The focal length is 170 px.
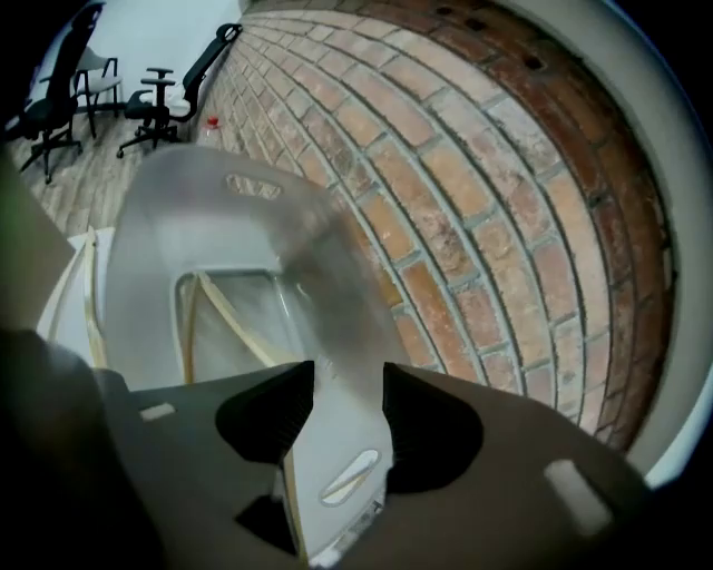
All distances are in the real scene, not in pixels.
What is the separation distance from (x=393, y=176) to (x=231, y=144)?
0.681 metres

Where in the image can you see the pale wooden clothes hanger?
(235, 323)

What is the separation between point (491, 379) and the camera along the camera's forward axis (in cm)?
20.7

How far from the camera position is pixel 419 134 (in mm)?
181

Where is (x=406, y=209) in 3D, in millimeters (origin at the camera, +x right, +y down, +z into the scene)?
(76, -103, 224)

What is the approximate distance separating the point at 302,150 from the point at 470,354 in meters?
0.487

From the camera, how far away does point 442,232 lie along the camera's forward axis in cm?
20.6

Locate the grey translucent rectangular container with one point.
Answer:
(199, 212)

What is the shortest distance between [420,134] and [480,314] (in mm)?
267

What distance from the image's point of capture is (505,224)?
161mm

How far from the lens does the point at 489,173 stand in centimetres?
15.3

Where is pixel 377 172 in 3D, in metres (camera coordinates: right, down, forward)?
(0.037, -0.168, 0.230)

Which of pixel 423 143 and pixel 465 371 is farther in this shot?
pixel 465 371

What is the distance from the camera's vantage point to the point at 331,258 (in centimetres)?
31.3

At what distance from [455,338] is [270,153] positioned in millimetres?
568

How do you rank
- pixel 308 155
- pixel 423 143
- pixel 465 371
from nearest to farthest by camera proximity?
pixel 423 143 → pixel 465 371 → pixel 308 155

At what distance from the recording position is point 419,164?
0.642ft

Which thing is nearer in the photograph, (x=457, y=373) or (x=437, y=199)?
(x=437, y=199)

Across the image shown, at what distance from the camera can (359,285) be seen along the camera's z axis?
0.300 meters
